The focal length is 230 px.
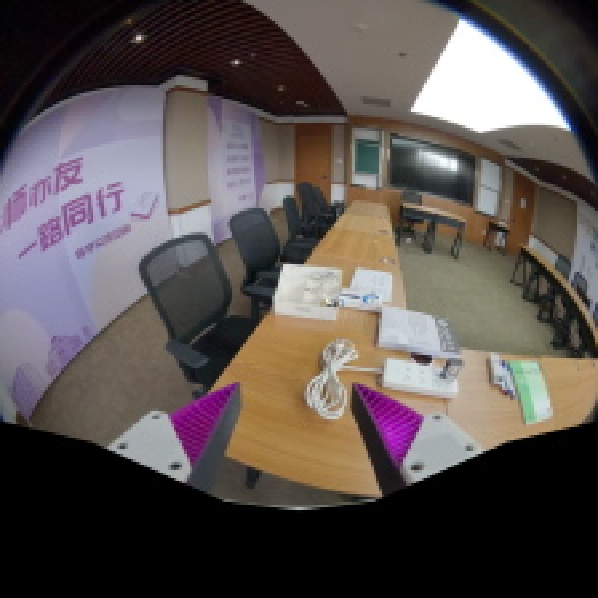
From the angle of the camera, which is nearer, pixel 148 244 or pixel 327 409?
pixel 327 409

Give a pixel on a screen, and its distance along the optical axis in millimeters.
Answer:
(431, 169), 4211 millimeters

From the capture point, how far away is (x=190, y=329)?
1047mm

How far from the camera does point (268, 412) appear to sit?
48.1 cm

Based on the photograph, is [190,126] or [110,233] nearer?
[110,233]

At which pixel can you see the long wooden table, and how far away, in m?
[268, 361], 0.617 m

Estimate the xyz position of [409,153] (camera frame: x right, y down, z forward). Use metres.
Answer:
(2.565, -3.359, 4.194)

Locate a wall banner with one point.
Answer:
[94,220]

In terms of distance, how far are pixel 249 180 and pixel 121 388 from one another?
3.96m

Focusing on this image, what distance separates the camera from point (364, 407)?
0.381 ft

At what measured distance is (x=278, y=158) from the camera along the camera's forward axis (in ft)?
16.75

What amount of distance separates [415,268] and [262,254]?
7.614 feet

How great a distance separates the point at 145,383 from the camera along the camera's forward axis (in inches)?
50.22

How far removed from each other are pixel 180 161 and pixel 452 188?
5.59 m

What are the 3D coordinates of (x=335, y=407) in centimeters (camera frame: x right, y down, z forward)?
(8.1, 24.7, 48.6)

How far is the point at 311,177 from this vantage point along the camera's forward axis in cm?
532.1

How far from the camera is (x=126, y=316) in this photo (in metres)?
1.88

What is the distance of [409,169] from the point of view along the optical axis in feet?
14.43

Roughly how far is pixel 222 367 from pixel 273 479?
628mm

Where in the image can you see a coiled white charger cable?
(329, 383)
